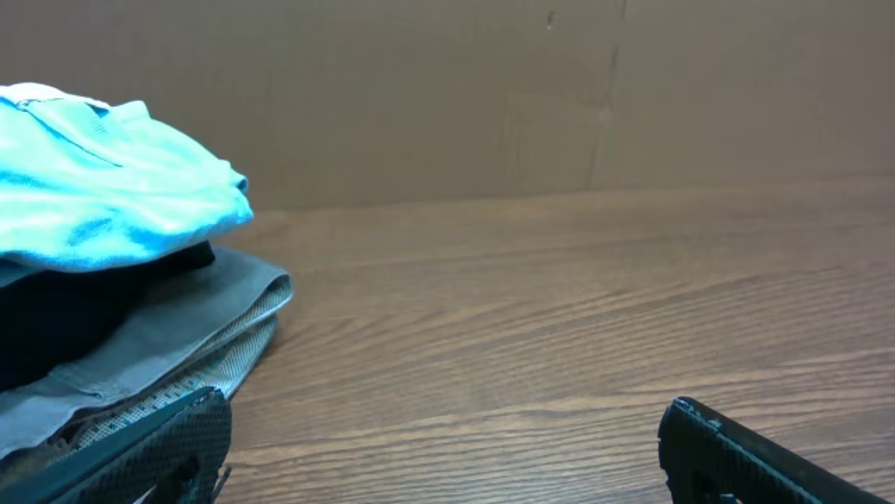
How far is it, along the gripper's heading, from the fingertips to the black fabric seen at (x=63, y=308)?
11.5cm

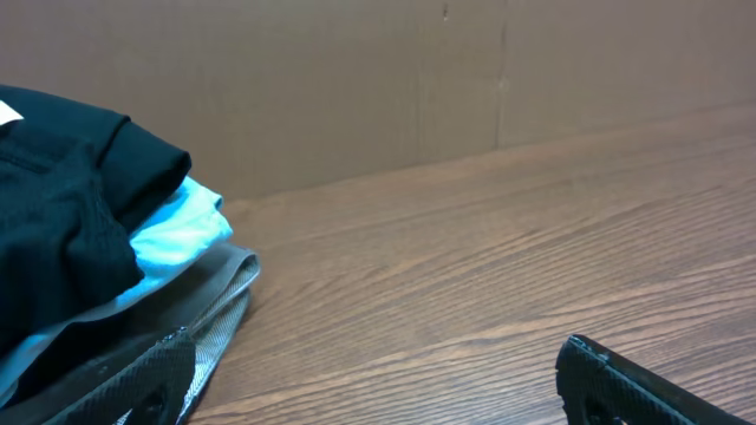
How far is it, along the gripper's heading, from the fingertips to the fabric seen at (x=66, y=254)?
7.3cm

